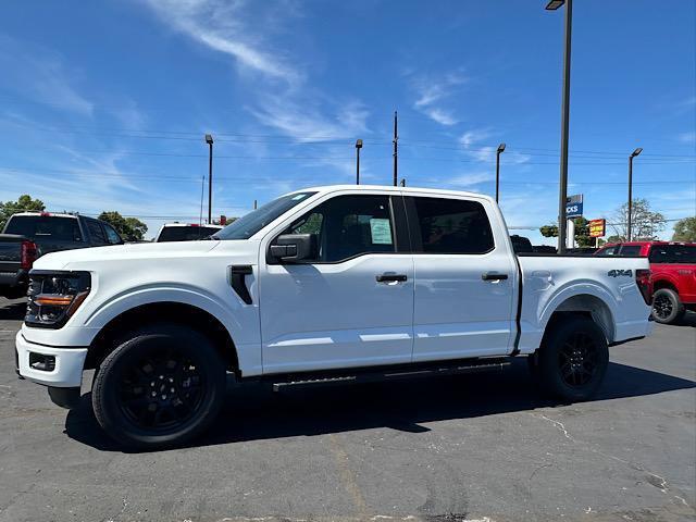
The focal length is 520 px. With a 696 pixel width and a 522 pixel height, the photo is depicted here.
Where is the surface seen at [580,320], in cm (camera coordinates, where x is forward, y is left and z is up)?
(544, -242, -62)

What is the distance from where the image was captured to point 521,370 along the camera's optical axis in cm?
694

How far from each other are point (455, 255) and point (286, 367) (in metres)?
1.85

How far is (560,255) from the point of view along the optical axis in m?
5.35

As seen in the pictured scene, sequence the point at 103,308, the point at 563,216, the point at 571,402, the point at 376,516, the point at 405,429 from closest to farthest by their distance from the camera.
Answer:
the point at 376,516 → the point at 103,308 → the point at 405,429 → the point at 571,402 → the point at 563,216

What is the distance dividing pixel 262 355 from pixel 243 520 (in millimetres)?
1338

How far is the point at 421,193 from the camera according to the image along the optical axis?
4867mm

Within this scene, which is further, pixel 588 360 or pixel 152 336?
pixel 588 360

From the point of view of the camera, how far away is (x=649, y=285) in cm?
595

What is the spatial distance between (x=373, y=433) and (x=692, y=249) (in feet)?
37.5

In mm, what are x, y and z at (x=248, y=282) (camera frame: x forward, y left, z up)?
(3982, 761, -162)

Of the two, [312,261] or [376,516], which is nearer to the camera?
[376,516]

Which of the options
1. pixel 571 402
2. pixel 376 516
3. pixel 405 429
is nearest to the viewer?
pixel 376 516

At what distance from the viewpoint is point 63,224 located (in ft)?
36.3

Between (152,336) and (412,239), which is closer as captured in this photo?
(152,336)

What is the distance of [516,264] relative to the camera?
16.4 feet

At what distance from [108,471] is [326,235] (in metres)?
2.34

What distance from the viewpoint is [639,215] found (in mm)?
71750

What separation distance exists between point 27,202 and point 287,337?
77.1m

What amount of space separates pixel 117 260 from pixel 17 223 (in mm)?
9130

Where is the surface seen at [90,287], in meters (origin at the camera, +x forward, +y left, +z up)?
(3.64, 1.80, -0.19)

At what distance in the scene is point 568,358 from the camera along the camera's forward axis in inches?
212

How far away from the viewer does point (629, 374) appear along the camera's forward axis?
6.86 meters
